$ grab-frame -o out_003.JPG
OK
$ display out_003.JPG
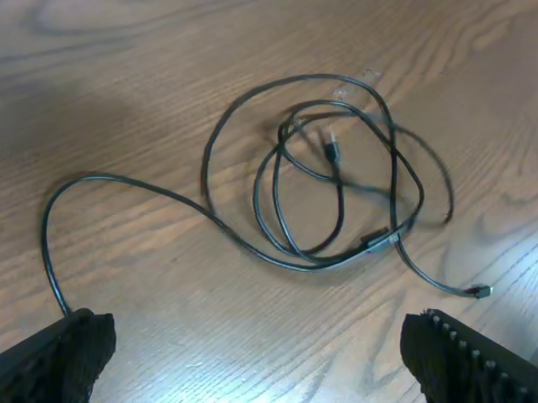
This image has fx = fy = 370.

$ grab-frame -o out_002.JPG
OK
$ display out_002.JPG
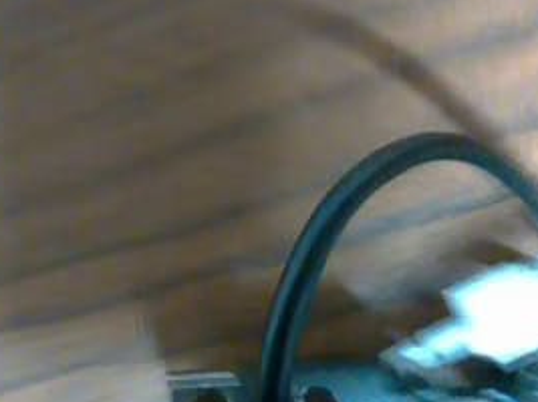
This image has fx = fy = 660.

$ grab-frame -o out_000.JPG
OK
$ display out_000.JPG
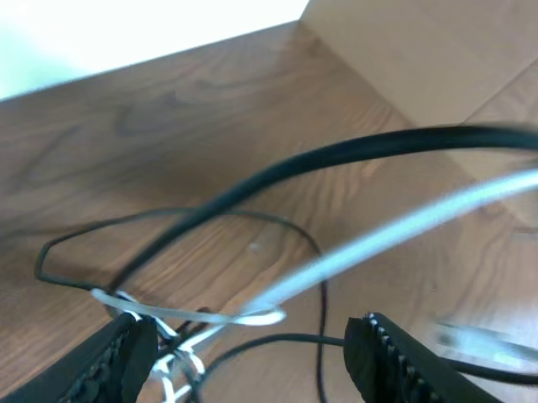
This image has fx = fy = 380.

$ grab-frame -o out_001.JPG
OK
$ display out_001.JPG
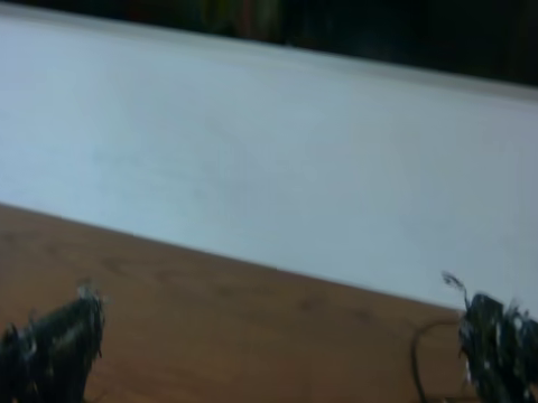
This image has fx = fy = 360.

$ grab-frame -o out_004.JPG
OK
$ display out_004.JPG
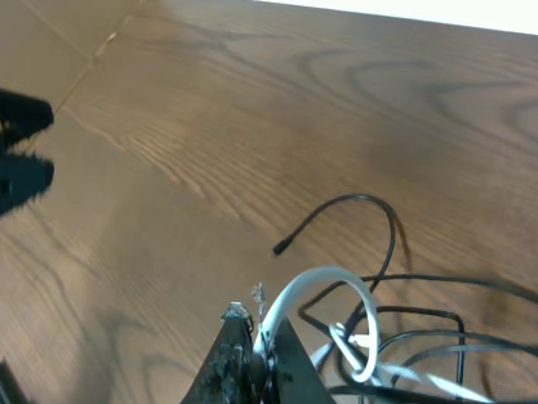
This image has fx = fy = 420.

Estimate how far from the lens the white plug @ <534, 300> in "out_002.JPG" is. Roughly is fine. approx. 13 cm
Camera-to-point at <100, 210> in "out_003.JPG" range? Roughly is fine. approx. 32 cm
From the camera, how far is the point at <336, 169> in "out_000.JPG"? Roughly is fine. approx. 60 cm
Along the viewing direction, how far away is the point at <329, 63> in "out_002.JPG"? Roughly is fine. approx. 13 cm
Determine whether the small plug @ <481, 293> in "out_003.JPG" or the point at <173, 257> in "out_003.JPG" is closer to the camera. the point at <173, 257> in "out_003.JPG"
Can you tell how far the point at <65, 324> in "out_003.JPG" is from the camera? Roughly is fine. approx. 8 cm
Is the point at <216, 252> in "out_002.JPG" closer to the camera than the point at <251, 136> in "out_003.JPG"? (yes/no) yes
